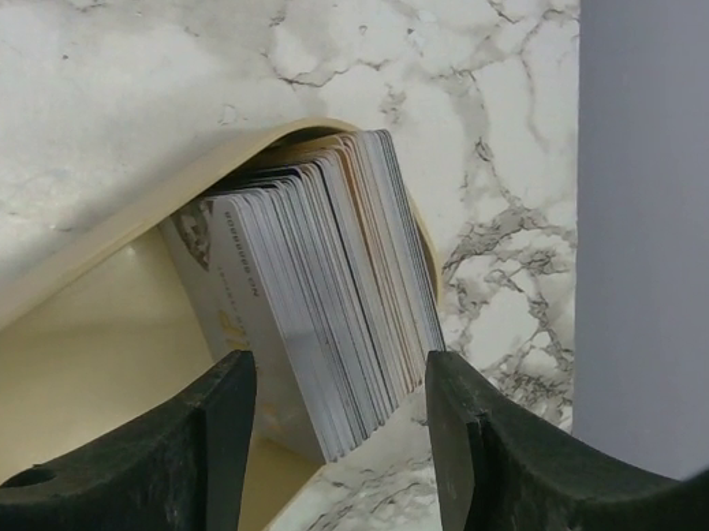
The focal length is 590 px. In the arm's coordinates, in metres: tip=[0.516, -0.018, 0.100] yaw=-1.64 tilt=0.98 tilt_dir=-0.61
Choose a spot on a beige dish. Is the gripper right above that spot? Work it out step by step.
Beige dish: at (77, 348)
Spot straight below the gripper: (295, 348)
Gap right in the picture ≈ -0.045 m
Gap up in the picture ≈ -0.003 m
Picture right, in the arm's axes = (cos(yaw), sin(yaw)) = (cos(-1.64), sin(-1.64)) = (-0.069, -0.998)
Picture up, in the arm's axes = (-sin(yaw), cos(yaw)) = (0.998, -0.069)
Move = gap right × picture right + gap up × picture up = -0.045 × (-0.069, -0.998) + (-0.003) × (0.998, -0.069) = (0.000, 0.045) m
Target = tip + move = (0.516, -0.018) + (0.000, 0.045) = (0.516, 0.027) m
Length of the move = √(0.000² + 0.045²) = 0.045 m
Lined up (within 0.02 m)? 0.045 ≥ 0.02, so no
